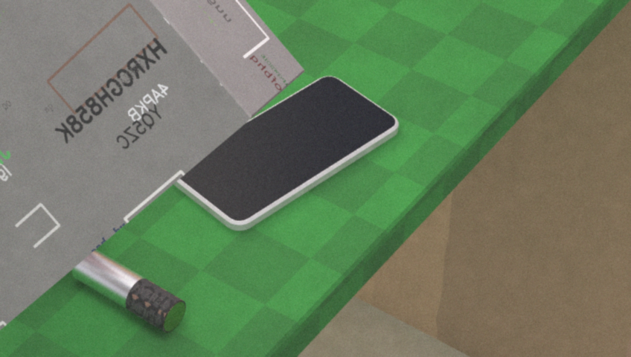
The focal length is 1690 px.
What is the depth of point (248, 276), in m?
1.012
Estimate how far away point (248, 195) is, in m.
1.050
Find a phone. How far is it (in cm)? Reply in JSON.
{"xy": [286, 152], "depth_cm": 108.1}
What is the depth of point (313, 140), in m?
1.090
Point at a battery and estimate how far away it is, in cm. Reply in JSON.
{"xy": [131, 291], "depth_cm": 97.4}
